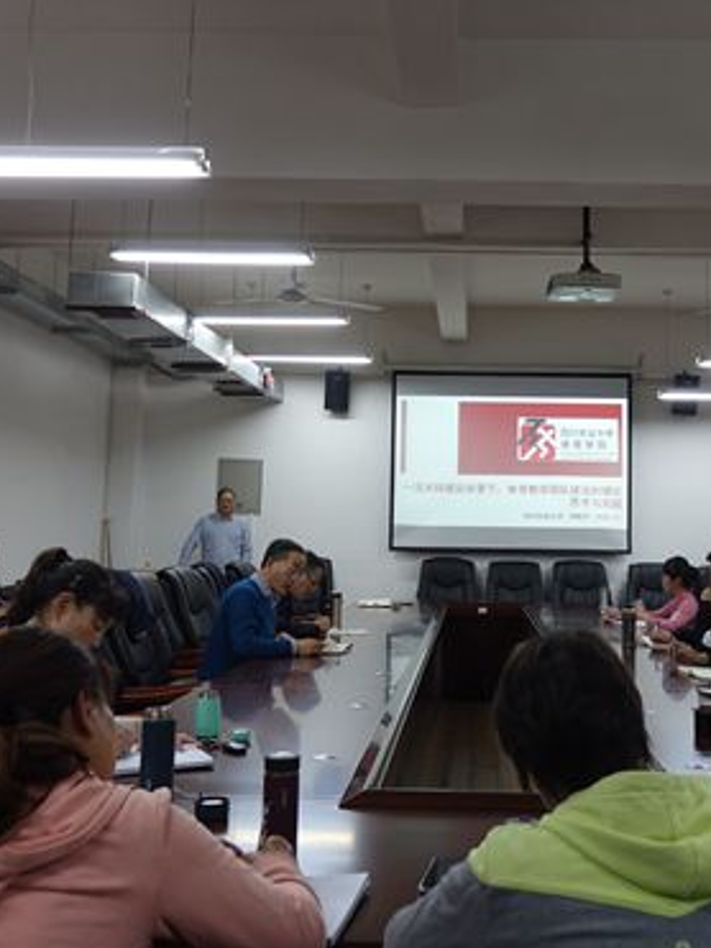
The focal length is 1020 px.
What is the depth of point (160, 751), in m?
1.88
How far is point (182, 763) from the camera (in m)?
2.21
